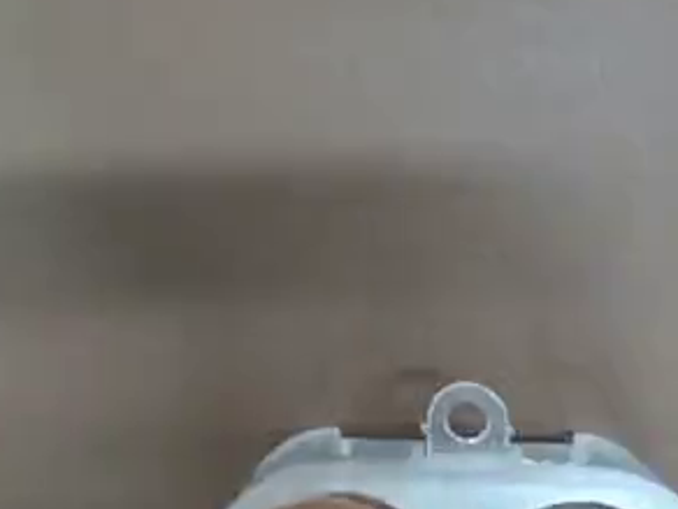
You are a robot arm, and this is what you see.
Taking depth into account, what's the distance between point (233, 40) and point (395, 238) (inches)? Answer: 2.1in
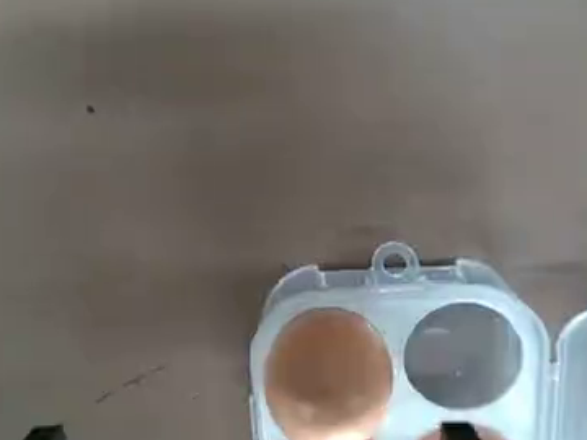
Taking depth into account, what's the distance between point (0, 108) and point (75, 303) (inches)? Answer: 3.2in
